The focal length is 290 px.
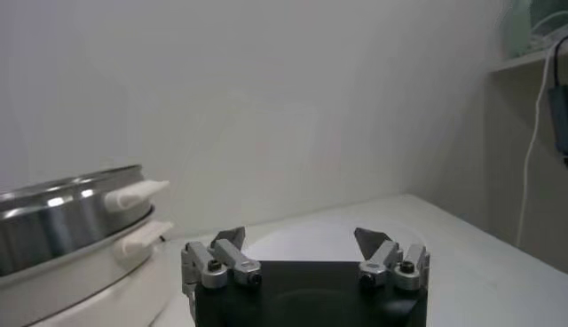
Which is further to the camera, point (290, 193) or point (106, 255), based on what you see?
point (290, 193)

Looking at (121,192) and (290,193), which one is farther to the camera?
(290,193)

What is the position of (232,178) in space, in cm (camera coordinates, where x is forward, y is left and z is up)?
(75.2, 14.0, -3.4)

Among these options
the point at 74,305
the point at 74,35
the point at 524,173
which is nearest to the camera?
the point at 74,305

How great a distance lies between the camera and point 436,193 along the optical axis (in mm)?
784

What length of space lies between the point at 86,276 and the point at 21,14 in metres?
0.70

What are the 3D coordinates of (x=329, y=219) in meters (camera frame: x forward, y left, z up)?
(0.693, -0.101, -0.131)

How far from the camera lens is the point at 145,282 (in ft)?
1.30

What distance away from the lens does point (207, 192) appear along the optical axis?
2.477 ft

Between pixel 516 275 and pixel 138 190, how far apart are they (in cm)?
49.4

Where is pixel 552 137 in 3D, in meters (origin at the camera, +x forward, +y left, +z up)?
(0.771, -0.709, 0.073)

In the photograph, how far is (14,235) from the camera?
28.5cm

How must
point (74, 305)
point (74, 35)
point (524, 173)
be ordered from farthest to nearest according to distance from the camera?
point (524, 173) → point (74, 35) → point (74, 305)

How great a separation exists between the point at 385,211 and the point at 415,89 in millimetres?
323

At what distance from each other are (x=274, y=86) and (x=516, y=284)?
0.59m

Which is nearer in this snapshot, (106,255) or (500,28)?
(106,255)

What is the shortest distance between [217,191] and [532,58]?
78.4 cm

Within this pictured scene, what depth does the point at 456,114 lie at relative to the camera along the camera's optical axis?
0.75 m

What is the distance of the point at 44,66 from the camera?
692mm

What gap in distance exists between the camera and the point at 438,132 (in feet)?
2.49

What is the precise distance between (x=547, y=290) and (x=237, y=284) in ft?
1.26

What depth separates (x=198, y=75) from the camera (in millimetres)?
708

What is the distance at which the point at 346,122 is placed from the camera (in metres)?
0.74
